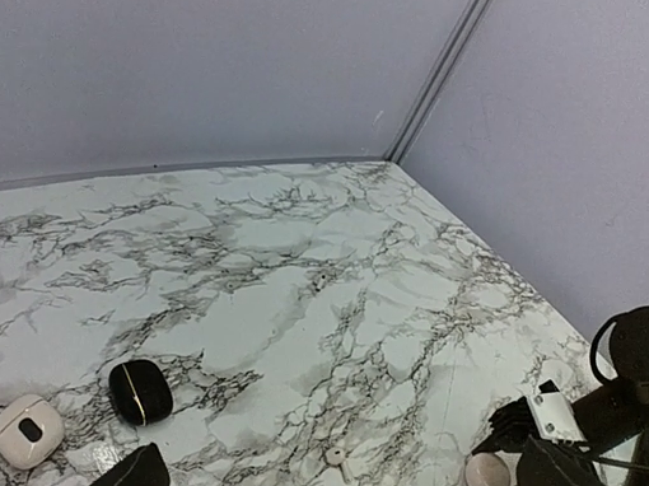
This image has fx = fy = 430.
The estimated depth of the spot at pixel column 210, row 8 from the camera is 46 centimetres.
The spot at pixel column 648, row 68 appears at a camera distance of 54 centimetres.
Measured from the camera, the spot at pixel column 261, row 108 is 63 centimetres away.
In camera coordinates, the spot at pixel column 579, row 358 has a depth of 60 centimetres.
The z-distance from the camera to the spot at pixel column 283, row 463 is 31 centimetres.
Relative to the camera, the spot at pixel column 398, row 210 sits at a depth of 73 centimetres.
